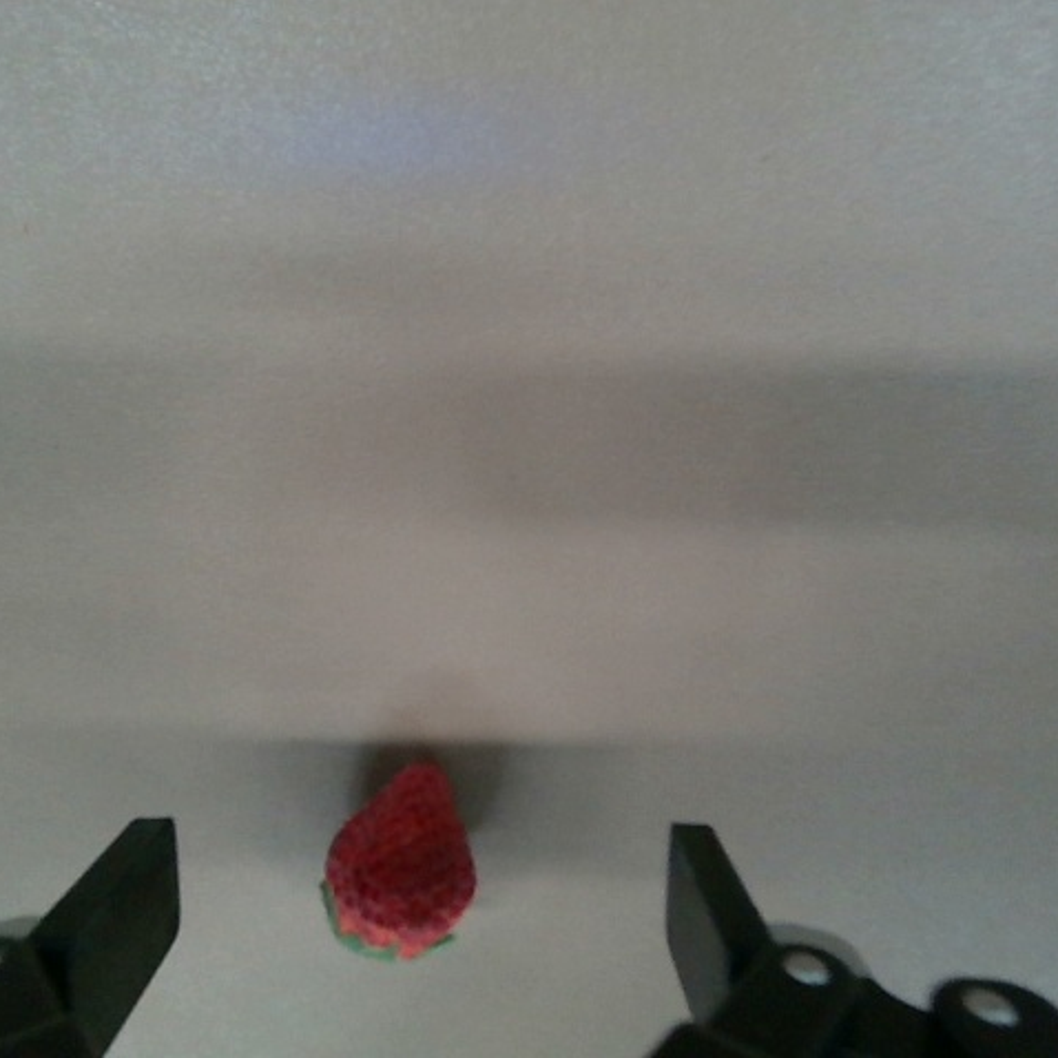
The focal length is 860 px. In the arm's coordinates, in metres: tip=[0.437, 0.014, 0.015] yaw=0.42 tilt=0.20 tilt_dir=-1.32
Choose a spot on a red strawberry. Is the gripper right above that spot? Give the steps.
Red strawberry: pixel (401, 879)
Going straight down, the gripper lands at: (436, 805)
Error right in the picture: about -0.007 m
Error up in the picture: about -0.010 m
Picture right, in the arm's axes = (cos(yaw), sin(yaw)) = (cos(0.42), sin(0.42)) = (0.913, 0.408)
Picture up, in the arm's axes = (-sin(yaw), cos(yaw)) = (-0.408, 0.913)
Move = error right * picture right + error up * picture up = -0.007 * (0.913, 0.408) + (-0.010) * (-0.408, 0.913) = (-0.002, -0.012) m
Target = tip + move = (0.437, 0.014) + (-0.002, -0.012) = (0.435, 0.002) m
Distance to move = sqrt((-0.002)^2 + (-0.012)^2) = 0.012 m
Lined up (within 0.02 m)? 0.012 < 0.02, so yes
